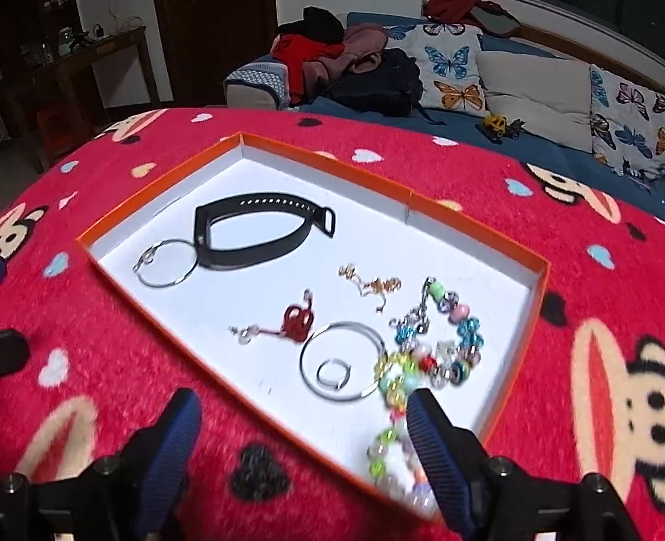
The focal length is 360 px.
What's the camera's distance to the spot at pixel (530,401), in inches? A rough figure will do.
7 inches
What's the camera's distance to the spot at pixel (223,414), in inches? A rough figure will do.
7 inches
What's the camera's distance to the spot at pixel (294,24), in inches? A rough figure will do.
50 inches
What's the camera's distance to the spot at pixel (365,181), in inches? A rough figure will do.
11 inches
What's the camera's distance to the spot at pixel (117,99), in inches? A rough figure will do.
91 inches
